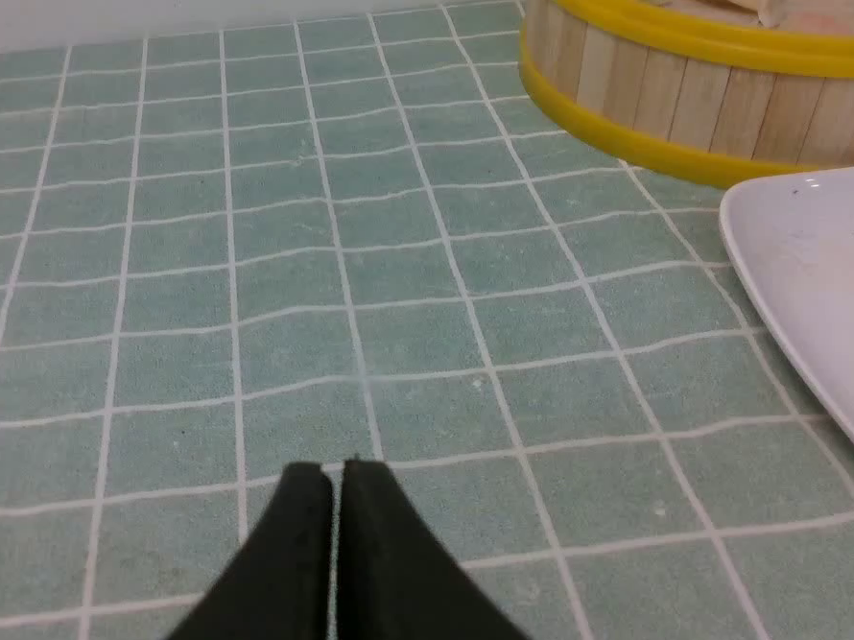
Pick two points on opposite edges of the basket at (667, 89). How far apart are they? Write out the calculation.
Actual size: about 7.1 cm
Opposite edges: (698, 182), (735, 24)
Size in pixels = sqrt((735 - 698)^2 + (182 - 24)^2) = 162 px
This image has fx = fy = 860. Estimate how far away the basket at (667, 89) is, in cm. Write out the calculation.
Distance from the camera = focal length * actual size / size in pixels = 860 * 7.1 / 162 = 37.7 cm
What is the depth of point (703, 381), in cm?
30.9
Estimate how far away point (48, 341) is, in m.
0.346
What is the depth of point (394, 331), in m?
0.339
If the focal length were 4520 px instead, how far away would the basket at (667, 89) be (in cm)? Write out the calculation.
Distance from the camera = focal length * actual size / size in pixels = 4520 * 7.1 / 162 = 198.1 cm
